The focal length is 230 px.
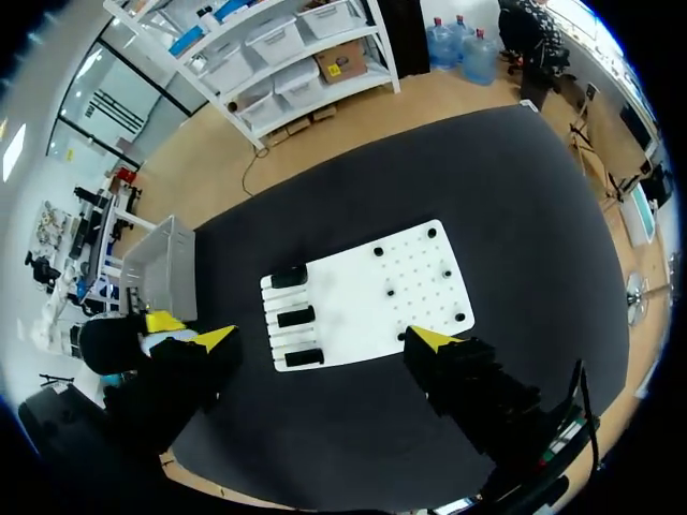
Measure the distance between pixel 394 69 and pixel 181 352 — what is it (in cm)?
176.9

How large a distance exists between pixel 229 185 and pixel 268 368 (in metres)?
1.664

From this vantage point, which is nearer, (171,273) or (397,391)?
(397,391)

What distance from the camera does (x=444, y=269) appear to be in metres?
0.275

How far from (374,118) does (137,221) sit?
6.597 feet

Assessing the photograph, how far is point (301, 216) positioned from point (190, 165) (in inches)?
94.05

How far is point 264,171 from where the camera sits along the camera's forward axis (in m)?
1.534

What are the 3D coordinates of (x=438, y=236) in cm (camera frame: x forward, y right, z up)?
(28.9, 14.9, 1.9)

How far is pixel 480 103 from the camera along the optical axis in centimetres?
107.8

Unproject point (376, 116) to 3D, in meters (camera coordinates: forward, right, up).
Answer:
(1.331, 0.312, 0.914)

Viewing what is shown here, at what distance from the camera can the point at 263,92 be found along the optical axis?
1.252 metres

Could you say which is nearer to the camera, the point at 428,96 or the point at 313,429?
the point at 313,429

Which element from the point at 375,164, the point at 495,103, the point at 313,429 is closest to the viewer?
the point at 313,429

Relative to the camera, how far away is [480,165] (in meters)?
0.295

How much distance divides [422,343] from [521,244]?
0.952 feet

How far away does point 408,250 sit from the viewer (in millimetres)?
300

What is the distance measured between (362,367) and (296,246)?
0.214 m

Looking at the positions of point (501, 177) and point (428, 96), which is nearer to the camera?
point (501, 177)

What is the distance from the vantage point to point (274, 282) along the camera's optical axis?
0.331m

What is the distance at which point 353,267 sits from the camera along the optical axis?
1.052ft

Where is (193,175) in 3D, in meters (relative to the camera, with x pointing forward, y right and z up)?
(1.934, -1.397, 0.771)

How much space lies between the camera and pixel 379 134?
1.283 metres

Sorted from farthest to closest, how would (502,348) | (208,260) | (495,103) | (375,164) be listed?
1. (495,103)
2. (208,260)
3. (375,164)
4. (502,348)
